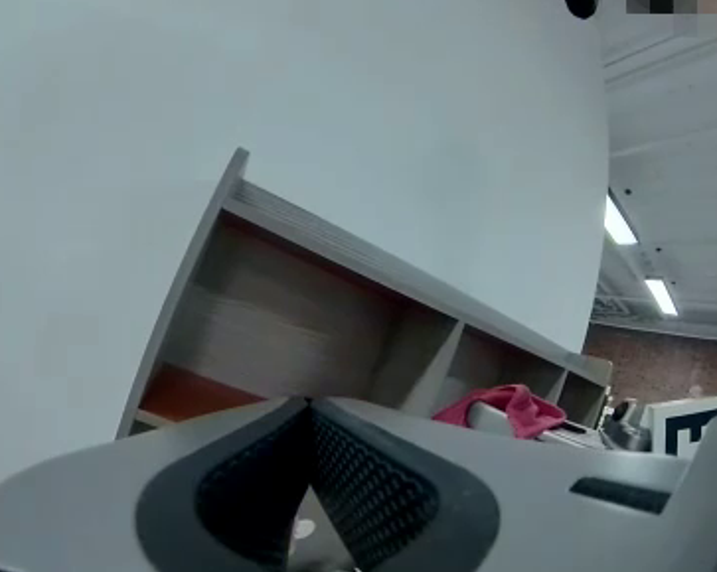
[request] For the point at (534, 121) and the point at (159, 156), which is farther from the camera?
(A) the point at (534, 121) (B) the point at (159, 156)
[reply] (A)
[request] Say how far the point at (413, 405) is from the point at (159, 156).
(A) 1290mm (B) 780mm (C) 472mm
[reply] (C)
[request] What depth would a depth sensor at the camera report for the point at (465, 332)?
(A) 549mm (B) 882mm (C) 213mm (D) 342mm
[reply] (A)
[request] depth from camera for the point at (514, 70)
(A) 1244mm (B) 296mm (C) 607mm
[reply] (C)
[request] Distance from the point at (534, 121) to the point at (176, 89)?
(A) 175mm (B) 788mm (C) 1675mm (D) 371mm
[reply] (B)
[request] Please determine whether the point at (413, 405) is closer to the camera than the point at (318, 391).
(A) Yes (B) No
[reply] (A)
